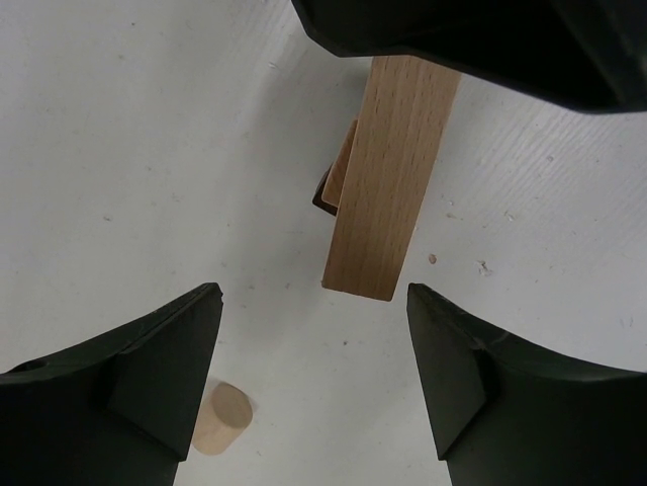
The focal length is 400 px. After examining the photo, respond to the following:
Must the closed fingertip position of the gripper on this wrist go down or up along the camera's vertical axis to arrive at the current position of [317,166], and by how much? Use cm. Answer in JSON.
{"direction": "up", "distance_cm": 5.6}

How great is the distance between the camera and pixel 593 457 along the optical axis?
0.168ft

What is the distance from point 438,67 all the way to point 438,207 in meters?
0.097

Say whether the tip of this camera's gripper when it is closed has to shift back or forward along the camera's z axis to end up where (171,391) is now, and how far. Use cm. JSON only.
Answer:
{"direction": "back", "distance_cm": 4.4}

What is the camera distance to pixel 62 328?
0.786 feet

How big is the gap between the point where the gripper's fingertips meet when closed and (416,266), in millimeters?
79

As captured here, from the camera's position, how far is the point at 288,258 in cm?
21.1

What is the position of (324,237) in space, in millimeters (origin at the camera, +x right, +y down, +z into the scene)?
(-1, -6, 205)

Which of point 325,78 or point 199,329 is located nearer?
point 199,329

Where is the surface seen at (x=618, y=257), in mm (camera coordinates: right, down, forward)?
(148, 5, 198)

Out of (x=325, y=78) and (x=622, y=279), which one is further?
(x=622, y=279)

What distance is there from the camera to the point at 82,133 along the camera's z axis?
0.192m

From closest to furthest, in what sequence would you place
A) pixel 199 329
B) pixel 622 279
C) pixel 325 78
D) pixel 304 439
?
pixel 199 329
pixel 325 78
pixel 622 279
pixel 304 439

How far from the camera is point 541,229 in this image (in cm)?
19.5

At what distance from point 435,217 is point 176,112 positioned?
135 millimetres

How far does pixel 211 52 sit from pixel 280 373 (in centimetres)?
17.8

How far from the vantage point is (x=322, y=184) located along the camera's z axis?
191mm

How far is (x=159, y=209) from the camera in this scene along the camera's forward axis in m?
0.205

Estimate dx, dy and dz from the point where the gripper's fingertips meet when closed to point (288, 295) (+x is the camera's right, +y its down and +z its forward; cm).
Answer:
(-1.5, 0.9, 7.0)

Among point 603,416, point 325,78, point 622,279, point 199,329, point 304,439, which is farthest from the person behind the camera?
point 304,439

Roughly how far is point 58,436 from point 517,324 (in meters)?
0.214

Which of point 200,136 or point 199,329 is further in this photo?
point 200,136

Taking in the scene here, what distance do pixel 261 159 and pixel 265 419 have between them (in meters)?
0.168

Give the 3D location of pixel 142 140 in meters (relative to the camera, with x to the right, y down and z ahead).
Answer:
(-0.090, -0.053, 0.192)

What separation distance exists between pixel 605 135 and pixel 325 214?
0.133 m

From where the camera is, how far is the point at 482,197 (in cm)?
19.1

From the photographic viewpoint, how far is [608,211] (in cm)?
18.9
